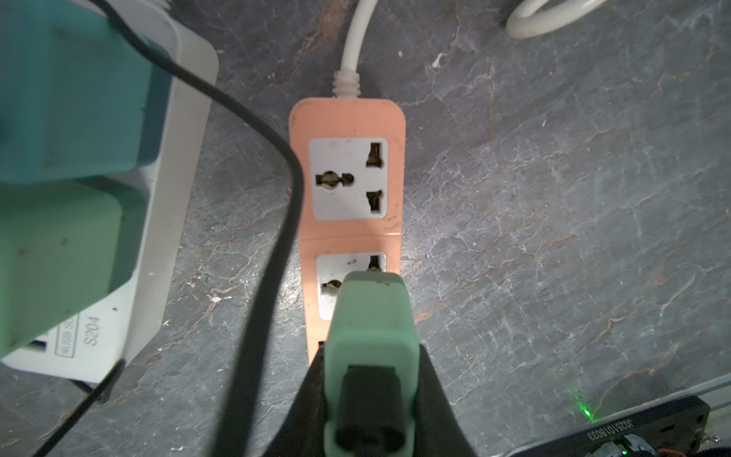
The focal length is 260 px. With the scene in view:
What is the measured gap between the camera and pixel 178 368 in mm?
160

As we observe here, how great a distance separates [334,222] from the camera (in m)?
0.116

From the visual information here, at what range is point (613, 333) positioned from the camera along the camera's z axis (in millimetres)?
206

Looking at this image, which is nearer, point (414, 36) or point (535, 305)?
point (414, 36)

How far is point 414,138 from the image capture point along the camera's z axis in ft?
0.460

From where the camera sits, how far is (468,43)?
13.0 cm

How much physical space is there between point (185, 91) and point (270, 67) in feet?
0.126

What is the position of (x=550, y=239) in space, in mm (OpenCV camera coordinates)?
(122, 11, 172)

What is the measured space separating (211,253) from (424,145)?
13.2cm

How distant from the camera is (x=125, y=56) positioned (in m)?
0.072

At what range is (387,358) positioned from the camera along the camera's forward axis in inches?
3.12

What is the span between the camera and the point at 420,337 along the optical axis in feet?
0.589

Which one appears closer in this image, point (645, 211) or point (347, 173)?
point (347, 173)

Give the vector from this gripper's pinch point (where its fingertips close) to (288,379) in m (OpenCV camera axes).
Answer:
(-0.055, 0.050, 0.079)

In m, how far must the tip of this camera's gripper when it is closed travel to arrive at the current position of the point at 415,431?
0.036

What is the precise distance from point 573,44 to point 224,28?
0.178 metres

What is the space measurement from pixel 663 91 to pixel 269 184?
23.8 cm

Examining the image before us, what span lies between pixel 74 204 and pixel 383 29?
0.134 metres

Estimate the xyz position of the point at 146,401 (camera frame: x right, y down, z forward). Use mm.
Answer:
(-144, 108, 164)

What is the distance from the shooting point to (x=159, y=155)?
10.1cm

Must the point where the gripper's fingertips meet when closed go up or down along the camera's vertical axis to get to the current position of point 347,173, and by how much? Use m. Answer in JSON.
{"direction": "up", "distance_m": 0.070}

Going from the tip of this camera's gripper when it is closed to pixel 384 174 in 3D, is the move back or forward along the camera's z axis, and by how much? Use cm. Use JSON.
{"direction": "forward", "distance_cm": 1.8}

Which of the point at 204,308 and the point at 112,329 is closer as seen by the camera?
the point at 112,329

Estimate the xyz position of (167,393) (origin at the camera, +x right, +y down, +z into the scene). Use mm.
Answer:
(-130, 104, 165)

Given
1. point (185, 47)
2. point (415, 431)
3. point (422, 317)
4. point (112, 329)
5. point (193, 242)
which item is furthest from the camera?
point (422, 317)

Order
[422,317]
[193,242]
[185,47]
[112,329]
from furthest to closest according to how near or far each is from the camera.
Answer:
[422,317]
[193,242]
[112,329]
[185,47]

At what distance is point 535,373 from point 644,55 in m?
0.214
